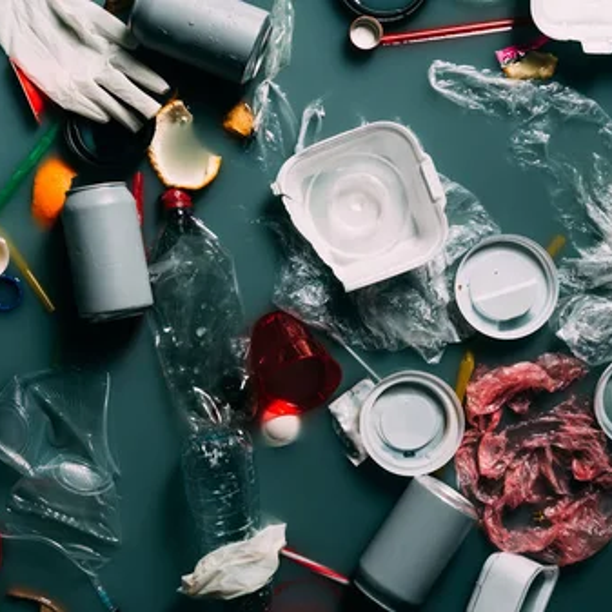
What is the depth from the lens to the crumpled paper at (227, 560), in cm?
200.2
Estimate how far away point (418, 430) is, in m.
2.115
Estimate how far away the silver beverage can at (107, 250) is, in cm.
195.6
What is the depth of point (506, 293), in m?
2.121
